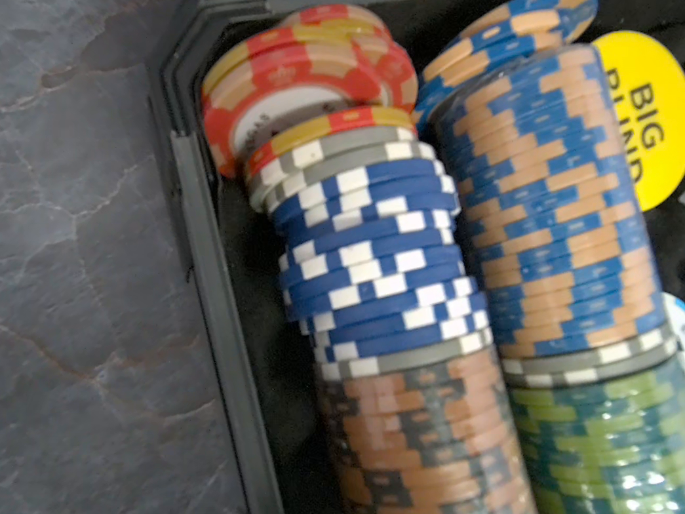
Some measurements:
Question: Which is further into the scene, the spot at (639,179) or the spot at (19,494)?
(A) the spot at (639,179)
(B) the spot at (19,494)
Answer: A

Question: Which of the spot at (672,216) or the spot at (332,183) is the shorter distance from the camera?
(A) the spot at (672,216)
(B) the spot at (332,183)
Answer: B

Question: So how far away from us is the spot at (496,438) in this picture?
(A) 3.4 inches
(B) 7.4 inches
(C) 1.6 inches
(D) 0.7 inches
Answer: A

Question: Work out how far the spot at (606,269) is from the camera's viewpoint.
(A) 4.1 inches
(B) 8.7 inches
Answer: A

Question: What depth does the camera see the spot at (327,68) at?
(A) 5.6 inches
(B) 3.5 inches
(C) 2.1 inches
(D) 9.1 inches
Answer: B

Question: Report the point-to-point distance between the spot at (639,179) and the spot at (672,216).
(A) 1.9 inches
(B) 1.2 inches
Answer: B

